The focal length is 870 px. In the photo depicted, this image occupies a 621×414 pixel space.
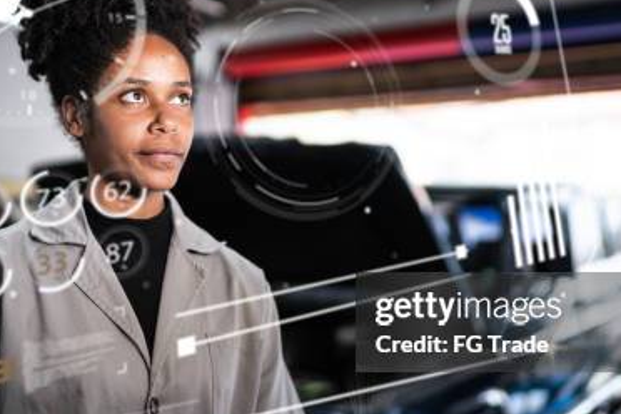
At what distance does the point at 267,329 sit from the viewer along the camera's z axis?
1.43 metres

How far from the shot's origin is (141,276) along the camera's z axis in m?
1.41

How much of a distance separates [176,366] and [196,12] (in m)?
0.58

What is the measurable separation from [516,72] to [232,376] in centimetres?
70

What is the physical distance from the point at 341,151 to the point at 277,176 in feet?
0.38

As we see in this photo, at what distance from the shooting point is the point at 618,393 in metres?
1.64

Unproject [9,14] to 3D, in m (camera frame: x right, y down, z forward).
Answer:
(-0.50, -0.32, 1.42)

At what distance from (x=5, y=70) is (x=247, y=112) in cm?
41

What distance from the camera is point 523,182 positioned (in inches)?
59.8

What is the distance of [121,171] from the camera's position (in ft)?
4.61

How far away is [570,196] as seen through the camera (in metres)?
1.51

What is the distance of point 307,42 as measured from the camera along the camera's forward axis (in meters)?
1.54

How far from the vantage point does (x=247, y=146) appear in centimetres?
150

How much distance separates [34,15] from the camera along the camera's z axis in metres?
1.41

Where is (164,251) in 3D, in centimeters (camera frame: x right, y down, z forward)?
(-24, 7, 142)

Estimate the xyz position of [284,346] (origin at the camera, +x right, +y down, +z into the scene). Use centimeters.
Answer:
(-4, 23, 144)

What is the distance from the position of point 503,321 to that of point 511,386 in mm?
143

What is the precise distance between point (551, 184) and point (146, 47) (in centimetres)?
72
